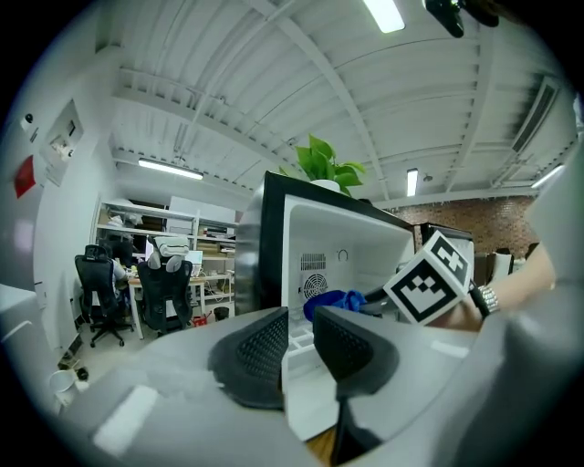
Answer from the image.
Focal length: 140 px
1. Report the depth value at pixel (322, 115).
approximately 147.2 cm
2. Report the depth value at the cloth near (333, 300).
approximately 25.0 cm
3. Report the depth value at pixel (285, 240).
approximately 13.2 cm
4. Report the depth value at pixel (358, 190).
approximately 345.9 cm
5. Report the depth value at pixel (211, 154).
approximately 218.0 cm
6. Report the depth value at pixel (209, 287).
approximately 303.0 cm
